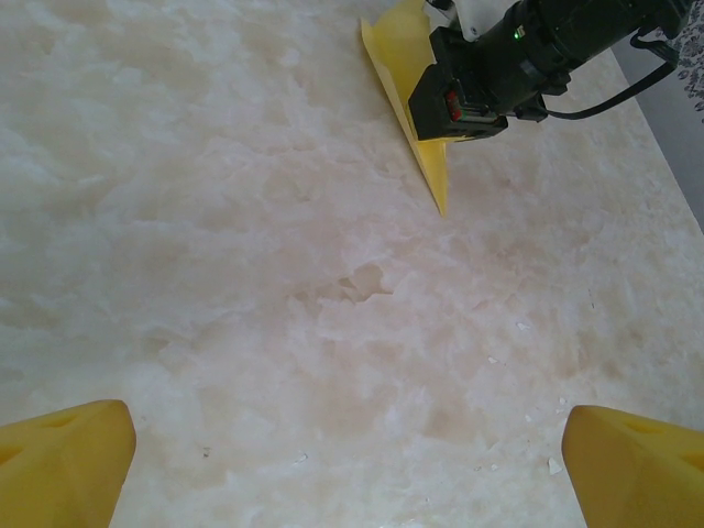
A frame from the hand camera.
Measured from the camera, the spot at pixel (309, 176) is 0.335 m away.
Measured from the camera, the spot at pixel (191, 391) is 0.246 m away.
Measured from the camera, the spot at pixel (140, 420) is 0.229 m away.
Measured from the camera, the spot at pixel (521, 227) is 0.434 m away.
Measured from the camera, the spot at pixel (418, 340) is 0.329 m away.
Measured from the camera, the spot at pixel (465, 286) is 0.371 m away.
